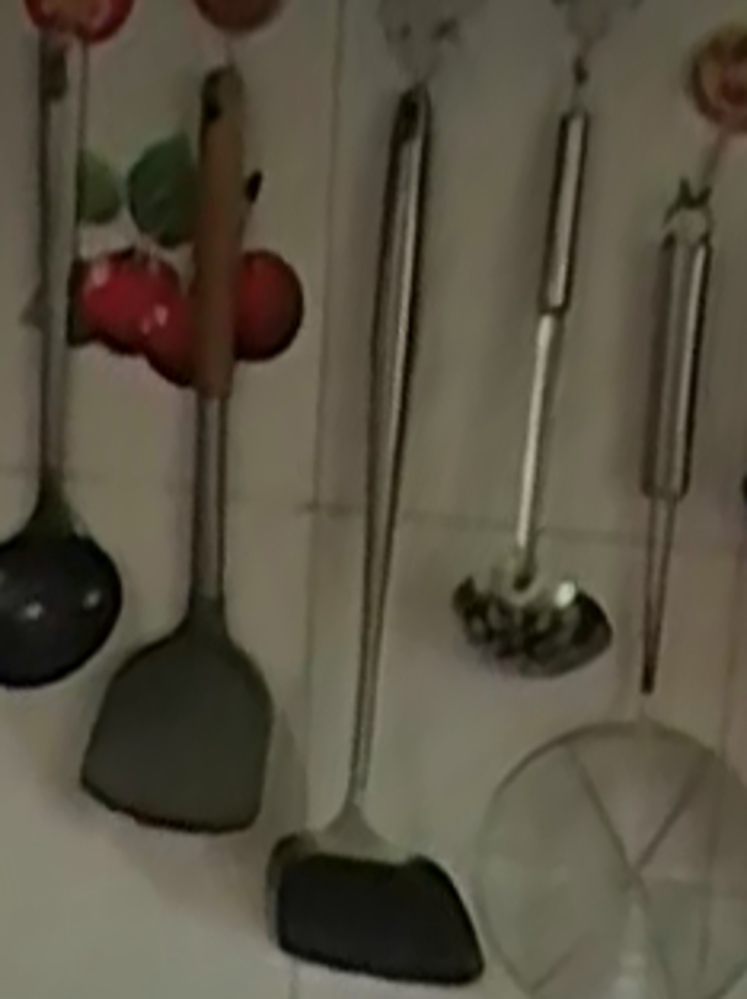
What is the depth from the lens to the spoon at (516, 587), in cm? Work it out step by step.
Edge pixels: (577, 61), (604, 650)
Actual size across the view ≈ 26.6 cm
Size in the image = sqrt((604 - 577)^2 + (650 - 61)^2) = 590 px
Focal length ≈ 2140 px
Depth = focal length * actual size / size in the image = 2140 * 26.6 / 590 = 96.5 cm
